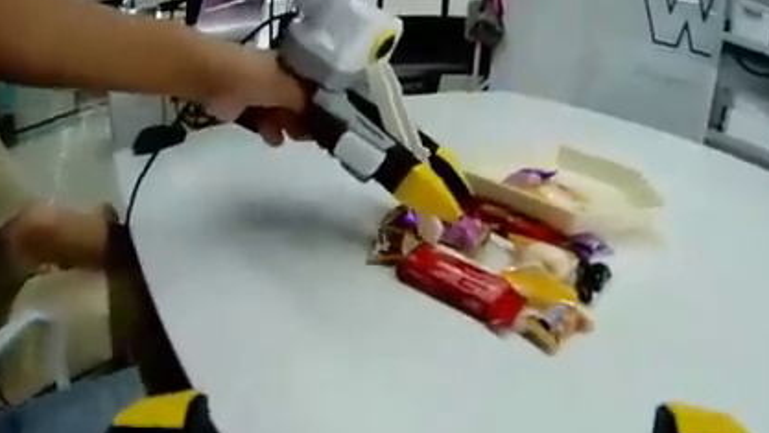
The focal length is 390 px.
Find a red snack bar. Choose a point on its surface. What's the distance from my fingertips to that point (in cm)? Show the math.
Where the fingertips would meet: pixel (460, 385), depth ≈ 12.8 cm
Red snack bar: pixel (430, 269), depth ≈ 23.8 cm
Forward = object depth − fingertip depth = 23.8 − 12.8 = 11.0 cm
Right of the fingertips ≈ -1.0 cm
Down from the fingertips ≈ -3.0 cm
Distance = √(forward² + right² + down²) = √(11.0² + (-1.0)² + (-3.0)²) = 11.4 cm
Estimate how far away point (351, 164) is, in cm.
25.2
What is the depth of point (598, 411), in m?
0.16
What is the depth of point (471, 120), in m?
0.74
